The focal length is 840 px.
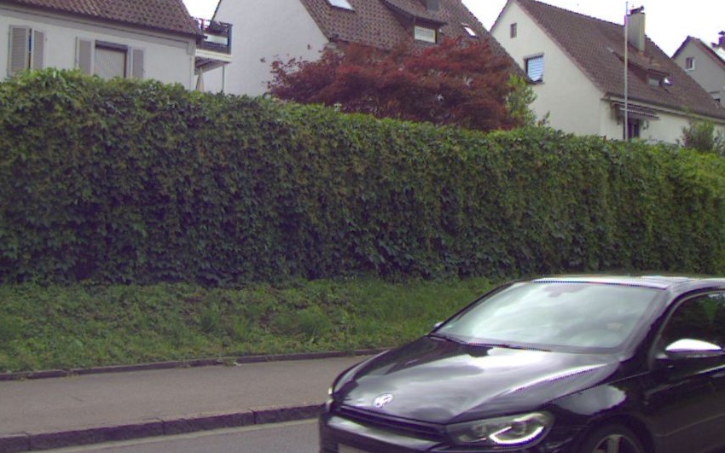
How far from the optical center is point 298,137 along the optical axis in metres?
13.9

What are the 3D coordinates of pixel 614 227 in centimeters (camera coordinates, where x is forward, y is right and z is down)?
(1956, 528, 1)

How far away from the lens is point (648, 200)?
20.0 m

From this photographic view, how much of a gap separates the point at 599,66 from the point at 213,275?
31.1 m

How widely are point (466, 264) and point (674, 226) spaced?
6411mm

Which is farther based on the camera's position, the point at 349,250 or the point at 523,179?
the point at 523,179

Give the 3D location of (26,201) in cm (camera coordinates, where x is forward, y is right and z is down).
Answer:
(1098, -461, -33)

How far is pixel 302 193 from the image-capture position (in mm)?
13907

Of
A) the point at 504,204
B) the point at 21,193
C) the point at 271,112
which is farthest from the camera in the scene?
the point at 504,204

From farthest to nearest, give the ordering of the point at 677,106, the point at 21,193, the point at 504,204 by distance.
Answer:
the point at 677,106
the point at 504,204
the point at 21,193

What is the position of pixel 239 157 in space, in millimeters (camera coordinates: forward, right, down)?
(13233, -1967, -1053)

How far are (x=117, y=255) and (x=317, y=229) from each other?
12.0 feet

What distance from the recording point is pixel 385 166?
1522 centimetres

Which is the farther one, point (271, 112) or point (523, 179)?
point (523, 179)

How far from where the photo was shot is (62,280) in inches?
440

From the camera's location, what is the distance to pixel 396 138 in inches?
606

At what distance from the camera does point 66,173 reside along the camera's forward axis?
1130 cm

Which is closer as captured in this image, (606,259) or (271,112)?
(271,112)

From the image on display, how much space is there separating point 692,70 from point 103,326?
4749 cm

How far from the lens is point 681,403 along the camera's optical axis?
5.24 m

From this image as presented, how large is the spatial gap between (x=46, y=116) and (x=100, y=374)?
4205 mm

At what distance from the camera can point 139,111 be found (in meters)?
12.0

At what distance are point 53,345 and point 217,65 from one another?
25.2 meters
